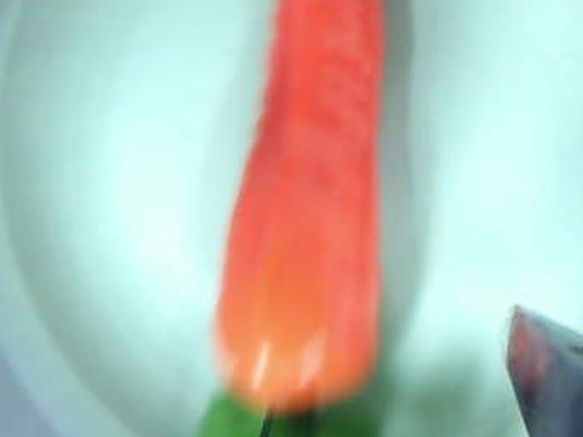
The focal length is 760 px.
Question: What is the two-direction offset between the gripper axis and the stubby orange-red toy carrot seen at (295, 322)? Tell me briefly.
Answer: You'd move 11 millimetres right and 21 millimetres down.

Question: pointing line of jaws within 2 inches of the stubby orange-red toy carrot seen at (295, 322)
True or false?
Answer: True

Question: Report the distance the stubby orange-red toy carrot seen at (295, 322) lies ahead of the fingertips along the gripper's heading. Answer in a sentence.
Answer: The gripper's remaining advance to be level with the stubby orange-red toy carrot seen at (295, 322) is 36 millimetres.

